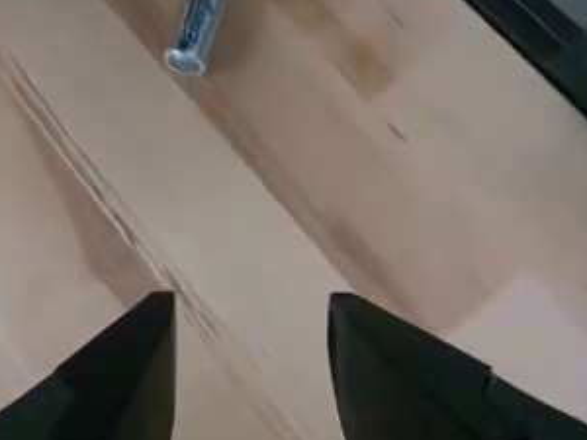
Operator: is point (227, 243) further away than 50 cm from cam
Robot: no
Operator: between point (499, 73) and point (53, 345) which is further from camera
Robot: That's point (499, 73).
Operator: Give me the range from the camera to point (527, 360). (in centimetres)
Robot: 19.4 cm, roughly.
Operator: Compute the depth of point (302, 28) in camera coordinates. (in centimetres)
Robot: The camera is 21.6 cm from point (302, 28).
